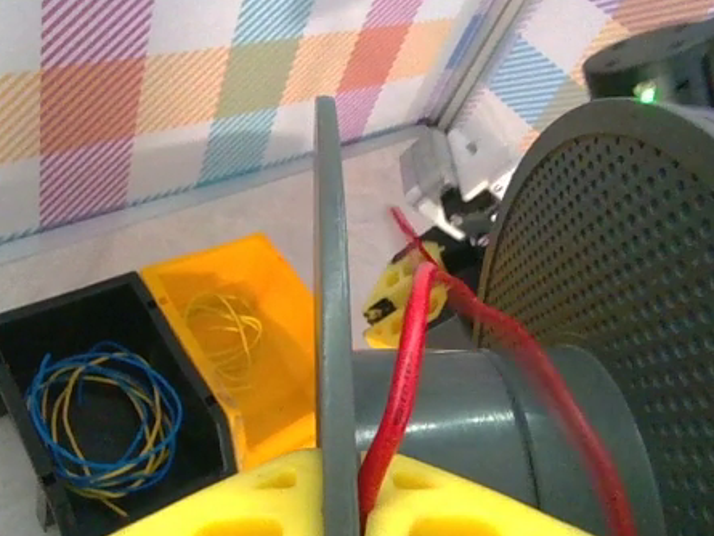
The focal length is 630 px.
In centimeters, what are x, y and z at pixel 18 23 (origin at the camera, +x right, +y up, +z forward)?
(-23.5, 17.0, 42.2)

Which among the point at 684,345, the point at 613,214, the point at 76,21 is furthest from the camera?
the point at 76,21

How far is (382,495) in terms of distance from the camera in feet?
0.253

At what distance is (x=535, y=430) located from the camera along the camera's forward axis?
0.126 m

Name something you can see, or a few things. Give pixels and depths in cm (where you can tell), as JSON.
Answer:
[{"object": "thin red-orange wire", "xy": [401, 382]}, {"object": "spool", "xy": [685, 342], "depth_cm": 11.4}]

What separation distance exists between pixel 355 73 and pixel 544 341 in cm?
62.7

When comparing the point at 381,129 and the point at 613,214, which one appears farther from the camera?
the point at 381,129

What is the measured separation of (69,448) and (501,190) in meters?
0.358

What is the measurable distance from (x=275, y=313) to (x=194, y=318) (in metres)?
0.071

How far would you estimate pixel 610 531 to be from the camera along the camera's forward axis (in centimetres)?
11.8

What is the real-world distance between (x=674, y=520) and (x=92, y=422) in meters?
0.445

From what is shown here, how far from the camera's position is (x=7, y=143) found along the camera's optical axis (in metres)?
0.491

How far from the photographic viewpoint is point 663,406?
0.122 m

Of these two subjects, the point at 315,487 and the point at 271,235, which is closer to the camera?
the point at 315,487

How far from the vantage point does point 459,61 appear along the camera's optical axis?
2.918ft

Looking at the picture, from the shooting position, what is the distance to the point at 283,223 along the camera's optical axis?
691 millimetres

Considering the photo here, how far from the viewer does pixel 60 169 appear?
549mm

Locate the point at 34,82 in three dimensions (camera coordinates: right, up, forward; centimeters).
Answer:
(-24.6, 14.1, 46.6)
